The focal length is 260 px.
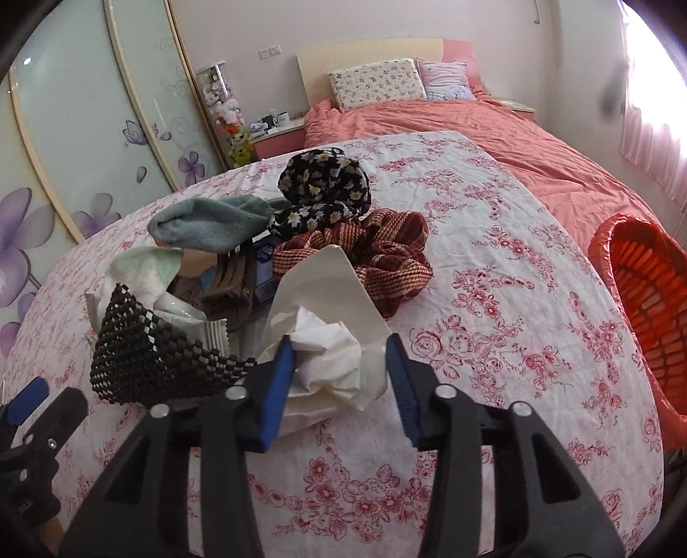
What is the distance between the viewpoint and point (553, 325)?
12.3 centimetres

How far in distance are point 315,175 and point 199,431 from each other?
151mm

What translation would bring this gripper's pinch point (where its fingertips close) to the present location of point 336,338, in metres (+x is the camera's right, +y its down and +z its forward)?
(-0.003, -0.012, -0.017)

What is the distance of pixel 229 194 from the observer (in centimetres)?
32.4

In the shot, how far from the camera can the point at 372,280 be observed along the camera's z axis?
13.7 cm

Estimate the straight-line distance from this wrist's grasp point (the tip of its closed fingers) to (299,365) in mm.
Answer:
30

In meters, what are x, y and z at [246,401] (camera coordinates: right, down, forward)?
(-0.029, 0.037, 0.071)

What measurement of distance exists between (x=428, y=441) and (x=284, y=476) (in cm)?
8.3

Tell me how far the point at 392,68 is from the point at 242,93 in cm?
120.3

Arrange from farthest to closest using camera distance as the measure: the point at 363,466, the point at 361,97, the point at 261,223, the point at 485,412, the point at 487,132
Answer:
the point at 361,97 > the point at 487,132 > the point at 261,223 > the point at 363,466 > the point at 485,412

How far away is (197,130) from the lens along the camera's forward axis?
1640 mm

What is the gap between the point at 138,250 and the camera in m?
0.146

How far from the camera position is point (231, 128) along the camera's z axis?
173.8 cm

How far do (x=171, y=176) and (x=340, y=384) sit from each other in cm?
177.3

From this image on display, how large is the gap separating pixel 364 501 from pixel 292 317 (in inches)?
3.76

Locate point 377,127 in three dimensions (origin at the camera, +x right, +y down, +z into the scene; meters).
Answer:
(0.191, -0.812, 1.223)

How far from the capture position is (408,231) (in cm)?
15.4

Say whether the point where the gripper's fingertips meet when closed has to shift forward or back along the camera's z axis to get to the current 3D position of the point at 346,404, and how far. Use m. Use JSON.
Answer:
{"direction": "back", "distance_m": 0.022}

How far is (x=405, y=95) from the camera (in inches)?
60.50

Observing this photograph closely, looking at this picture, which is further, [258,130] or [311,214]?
[258,130]

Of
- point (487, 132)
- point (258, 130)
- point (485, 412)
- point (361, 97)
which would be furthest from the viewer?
point (258, 130)

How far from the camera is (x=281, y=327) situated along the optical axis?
0.122m

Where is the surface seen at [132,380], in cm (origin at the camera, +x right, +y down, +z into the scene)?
(-12.3, 5.9, 11.0)

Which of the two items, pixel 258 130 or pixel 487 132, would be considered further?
pixel 258 130

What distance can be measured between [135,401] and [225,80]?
7.507 ft

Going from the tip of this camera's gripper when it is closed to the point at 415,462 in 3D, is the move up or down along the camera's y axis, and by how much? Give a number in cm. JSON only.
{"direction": "down", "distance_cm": 4.7}

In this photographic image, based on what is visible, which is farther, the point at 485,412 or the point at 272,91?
the point at 272,91
